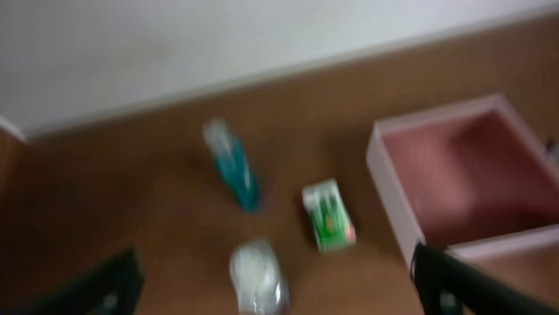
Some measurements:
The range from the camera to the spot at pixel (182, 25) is 51.7 centimeters.
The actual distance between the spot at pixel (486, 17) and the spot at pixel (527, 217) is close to 46.3 centimeters.
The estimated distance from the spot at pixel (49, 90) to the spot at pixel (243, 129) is 41.3 centimeters.
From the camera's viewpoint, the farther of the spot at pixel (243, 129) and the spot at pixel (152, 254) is the spot at pixel (243, 129).
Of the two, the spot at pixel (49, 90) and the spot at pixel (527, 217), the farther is the spot at pixel (49, 90).
